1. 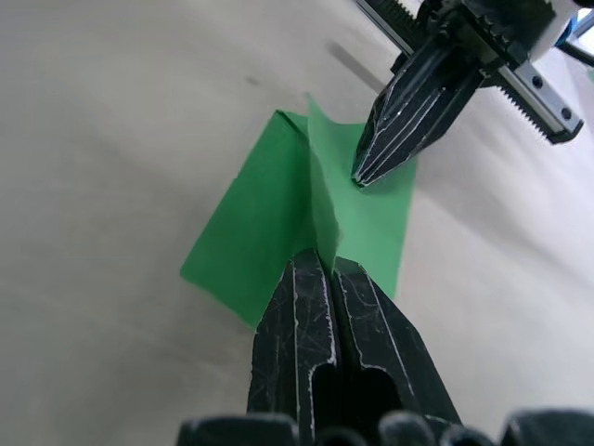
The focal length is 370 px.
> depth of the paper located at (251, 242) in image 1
Approx. 11.1 centimeters
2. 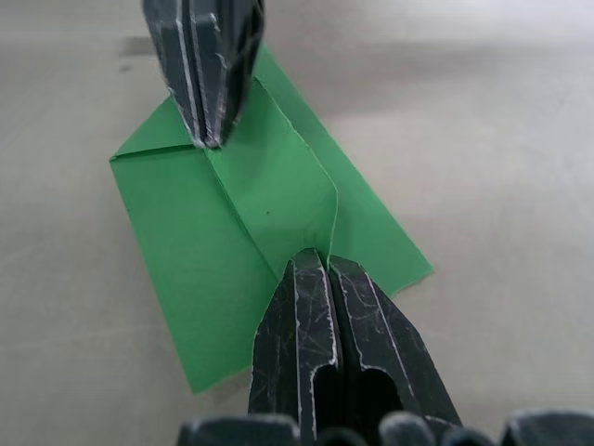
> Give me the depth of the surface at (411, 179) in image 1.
Approx. 17.0 centimeters
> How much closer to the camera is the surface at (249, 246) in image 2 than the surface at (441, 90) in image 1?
5.0 centimeters
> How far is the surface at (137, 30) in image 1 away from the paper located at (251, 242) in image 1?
Approx. 8.6 centimeters
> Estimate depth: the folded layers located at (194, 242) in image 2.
Approx. 10.4 centimeters
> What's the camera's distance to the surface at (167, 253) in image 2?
Approx. 10.3 centimeters
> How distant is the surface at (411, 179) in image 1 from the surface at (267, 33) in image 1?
Approx. 9.4 centimeters
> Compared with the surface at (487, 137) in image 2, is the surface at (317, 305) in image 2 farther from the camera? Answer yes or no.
No
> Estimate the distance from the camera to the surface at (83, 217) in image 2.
Approx. 11.1 centimeters
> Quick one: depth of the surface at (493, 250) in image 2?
Approx. 10.2 centimeters
